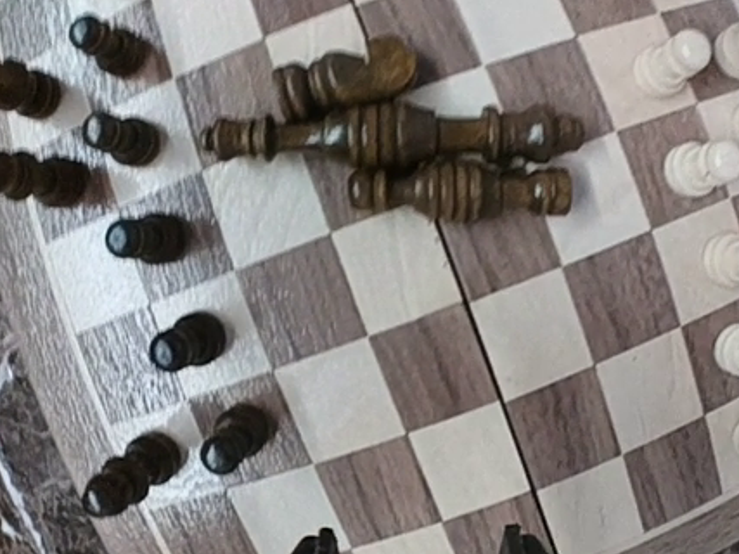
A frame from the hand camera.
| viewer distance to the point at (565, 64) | 15.8 cm |
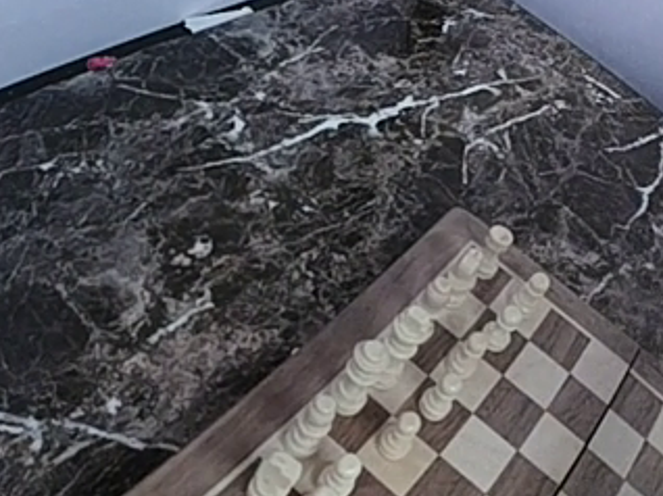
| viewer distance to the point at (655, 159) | 57.0 cm |
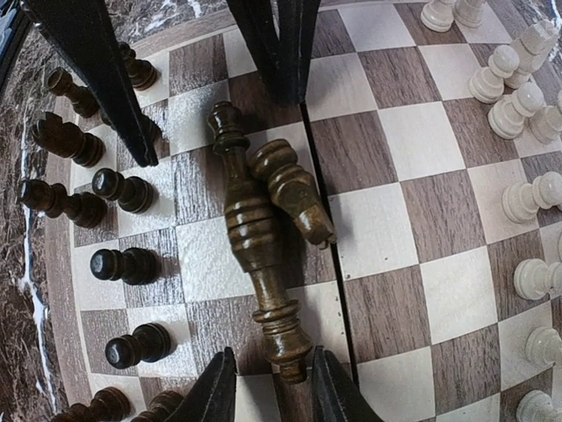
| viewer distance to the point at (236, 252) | 9.5 cm |
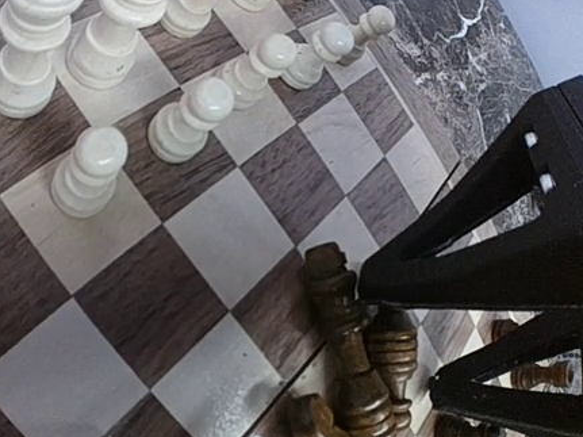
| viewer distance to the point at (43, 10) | 6.8 cm |
